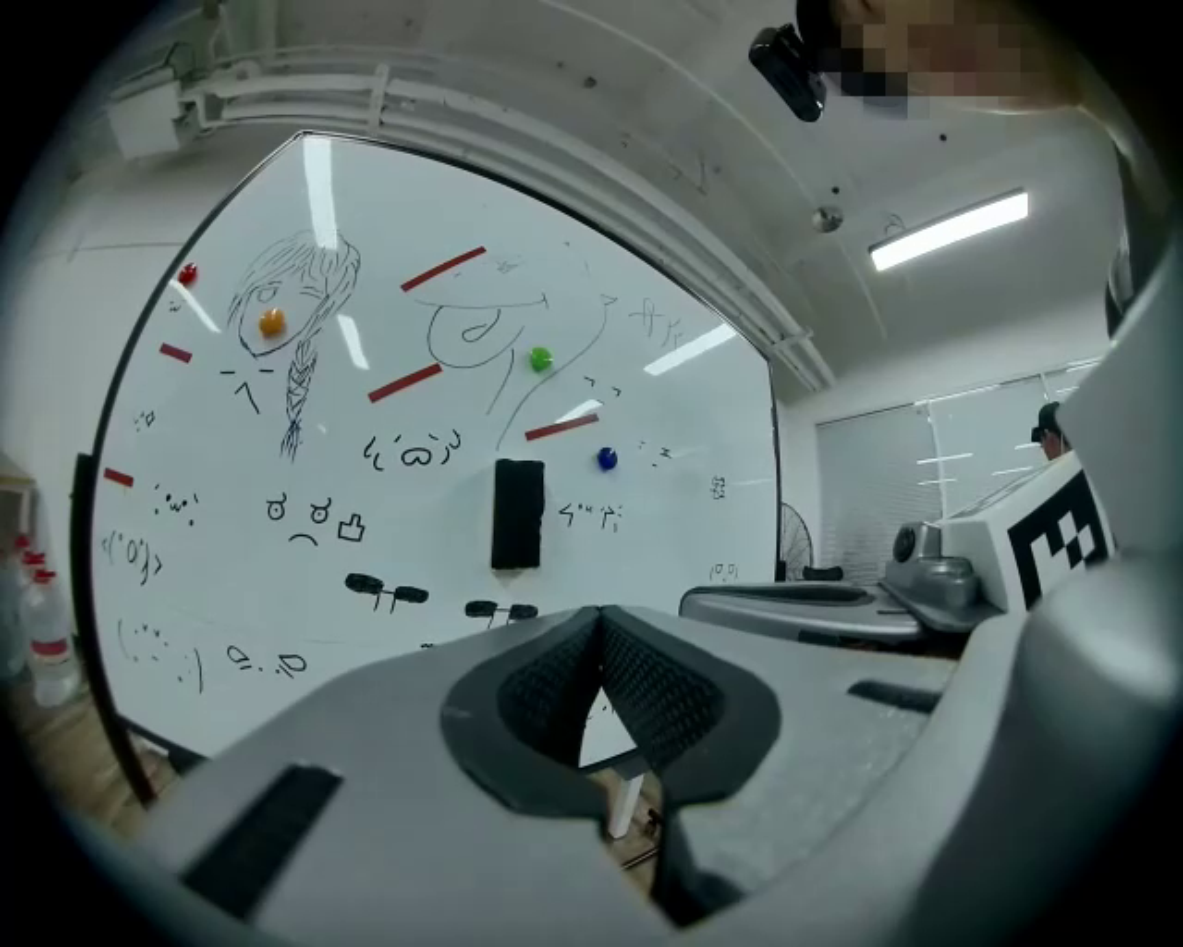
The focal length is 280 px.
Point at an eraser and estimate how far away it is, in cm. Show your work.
Position in the image: (518, 515)
Opposite edges: (516, 569), (520, 461)
Span in the image = √((520 − 516)² + (569 − 461)²) = 108 px
Real span ≈ 10.8 cm
Distance from the camera = focal length × real span / span in the image = 280 × 10.8 / 108 = 28.0 cm
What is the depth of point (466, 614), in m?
0.256
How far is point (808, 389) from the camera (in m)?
2.362
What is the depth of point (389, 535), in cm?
22.9
